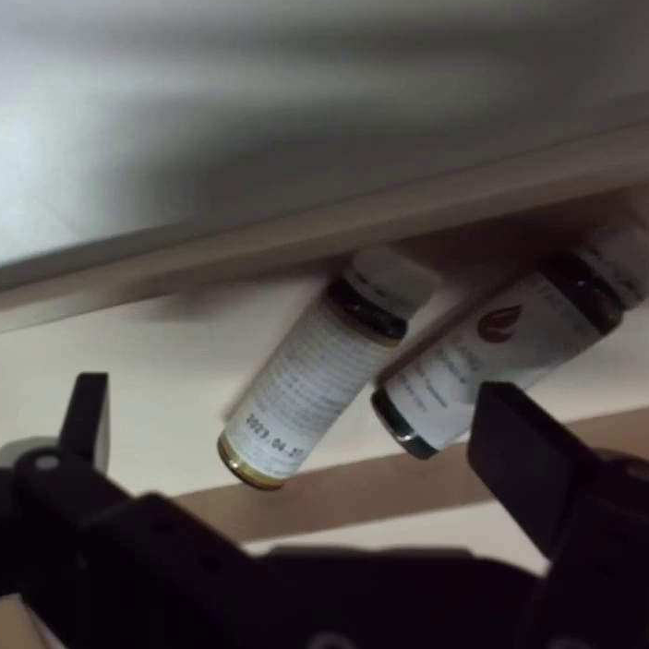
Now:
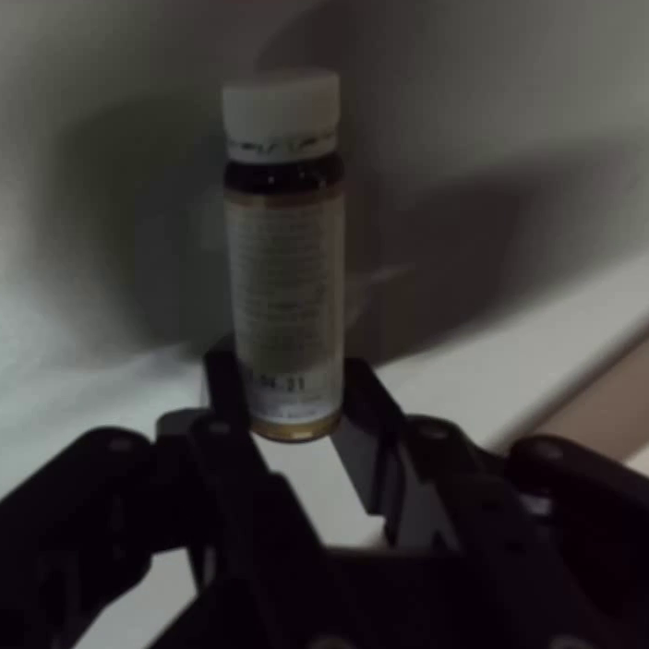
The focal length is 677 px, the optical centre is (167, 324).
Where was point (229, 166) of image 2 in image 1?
moved
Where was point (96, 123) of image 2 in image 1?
out of view
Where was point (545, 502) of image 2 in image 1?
on the gripper
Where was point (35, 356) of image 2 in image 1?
out of view
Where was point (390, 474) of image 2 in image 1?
on the gripper
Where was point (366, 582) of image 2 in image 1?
on the gripper
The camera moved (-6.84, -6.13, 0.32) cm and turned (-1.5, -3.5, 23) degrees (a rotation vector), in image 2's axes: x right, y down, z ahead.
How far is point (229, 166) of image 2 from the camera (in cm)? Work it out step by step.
Same point in image 1: it moved, so can't triangulate
Depth by eye ≈ 13.5 cm
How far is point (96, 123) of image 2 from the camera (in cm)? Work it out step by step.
Same point in image 1: out of view, so can't triangulate
Depth by eye ≈ 13.9 cm
